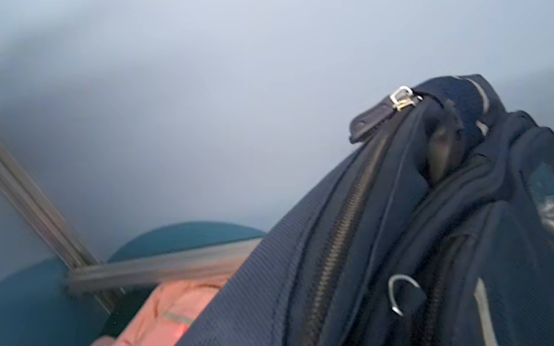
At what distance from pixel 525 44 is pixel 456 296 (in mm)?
412

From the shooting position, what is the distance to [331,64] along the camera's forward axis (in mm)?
542

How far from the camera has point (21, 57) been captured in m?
0.654

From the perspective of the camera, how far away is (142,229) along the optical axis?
2.650ft

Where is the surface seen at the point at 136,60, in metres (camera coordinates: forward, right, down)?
(0.606, -0.177, -0.132)

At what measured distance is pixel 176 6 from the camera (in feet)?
1.794

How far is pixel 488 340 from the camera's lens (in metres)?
0.141

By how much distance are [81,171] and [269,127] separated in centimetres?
33.8

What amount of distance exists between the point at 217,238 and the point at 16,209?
14.21 inches

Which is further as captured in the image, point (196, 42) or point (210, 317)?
point (196, 42)

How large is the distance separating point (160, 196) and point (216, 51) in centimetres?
26.7

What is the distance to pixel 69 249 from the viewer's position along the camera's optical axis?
870 millimetres

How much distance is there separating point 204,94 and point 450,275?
19.85 inches

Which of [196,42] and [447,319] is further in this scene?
[196,42]

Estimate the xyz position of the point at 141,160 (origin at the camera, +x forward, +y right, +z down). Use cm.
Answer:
(71.1, -20.0, -1.8)

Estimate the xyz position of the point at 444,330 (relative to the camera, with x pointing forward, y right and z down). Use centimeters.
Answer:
(13.3, 4.6, 4.0)

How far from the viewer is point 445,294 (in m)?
0.139

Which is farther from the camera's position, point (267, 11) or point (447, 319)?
point (267, 11)

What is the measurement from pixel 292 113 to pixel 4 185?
52.0 centimetres

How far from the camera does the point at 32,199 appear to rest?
81.5 centimetres

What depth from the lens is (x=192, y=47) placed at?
22.59 inches
